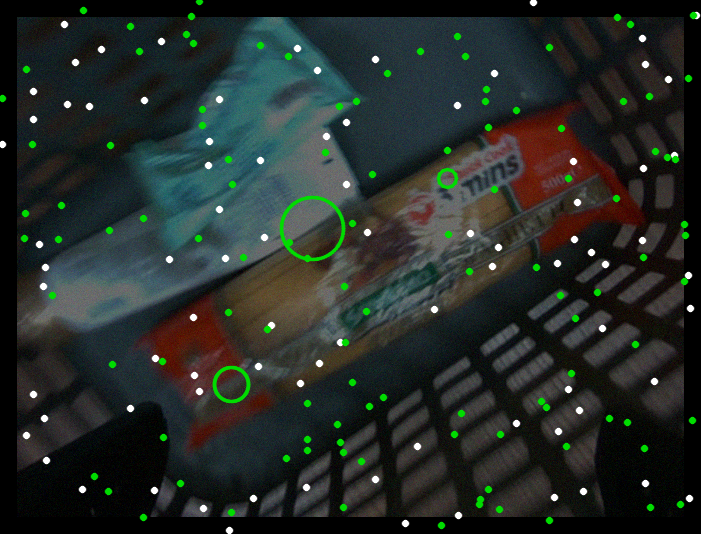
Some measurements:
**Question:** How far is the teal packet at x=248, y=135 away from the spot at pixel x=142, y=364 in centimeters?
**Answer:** 17.3cm

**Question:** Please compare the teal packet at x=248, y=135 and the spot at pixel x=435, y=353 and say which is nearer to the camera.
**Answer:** the teal packet at x=248, y=135

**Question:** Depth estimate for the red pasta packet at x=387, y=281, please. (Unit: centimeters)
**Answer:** 26.0cm

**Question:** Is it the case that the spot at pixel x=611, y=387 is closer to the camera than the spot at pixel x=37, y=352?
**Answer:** yes

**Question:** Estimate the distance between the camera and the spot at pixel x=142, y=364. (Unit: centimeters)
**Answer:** 31.0cm

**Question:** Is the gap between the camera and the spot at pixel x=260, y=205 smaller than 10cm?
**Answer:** no

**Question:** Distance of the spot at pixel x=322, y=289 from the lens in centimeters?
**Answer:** 26.2cm

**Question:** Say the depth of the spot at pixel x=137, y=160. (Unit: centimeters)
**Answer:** 26.3cm

